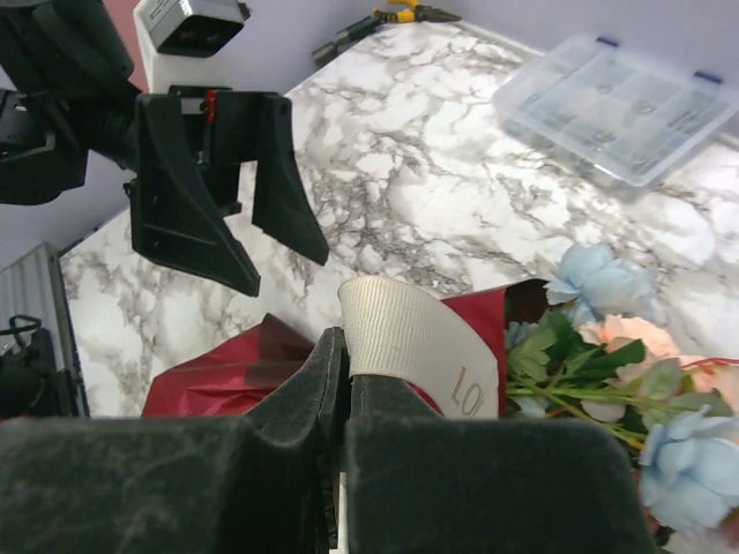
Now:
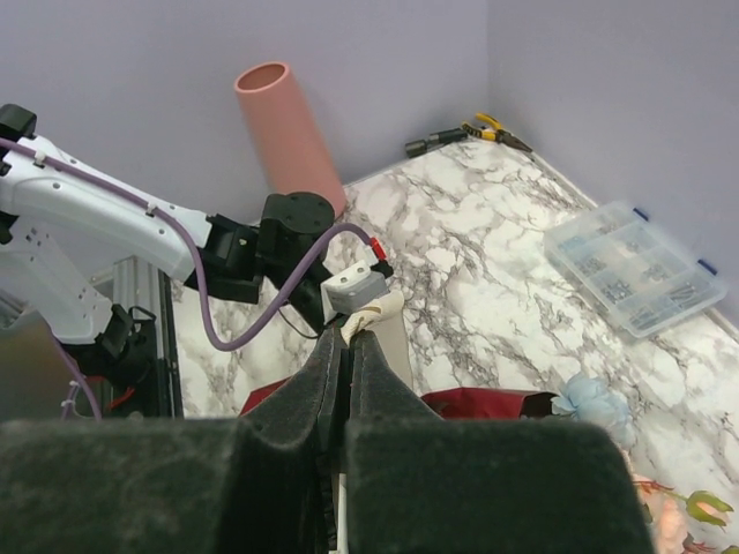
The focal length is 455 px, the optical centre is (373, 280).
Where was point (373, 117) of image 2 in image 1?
[262, 23]
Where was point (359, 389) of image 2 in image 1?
on the gripper
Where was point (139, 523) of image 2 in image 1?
on the gripper
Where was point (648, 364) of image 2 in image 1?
[659, 219]
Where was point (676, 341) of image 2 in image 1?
[687, 183]
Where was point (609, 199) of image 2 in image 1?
[562, 39]
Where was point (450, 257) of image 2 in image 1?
[386, 161]
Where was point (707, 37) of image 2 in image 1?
out of view
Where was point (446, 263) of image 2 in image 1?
[382, 169]
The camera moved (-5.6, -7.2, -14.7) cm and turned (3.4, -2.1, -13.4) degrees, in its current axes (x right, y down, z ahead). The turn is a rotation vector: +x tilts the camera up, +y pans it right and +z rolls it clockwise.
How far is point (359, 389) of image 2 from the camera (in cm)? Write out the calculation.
In image 1: it moves with the camera, so can't triangulate
Depth by eye ≈ 9.1 cm
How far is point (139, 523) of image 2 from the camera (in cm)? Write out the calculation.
In image 1: it moves with the camera, so can't triangulate
Depth by eye ≈ 2.9 cm
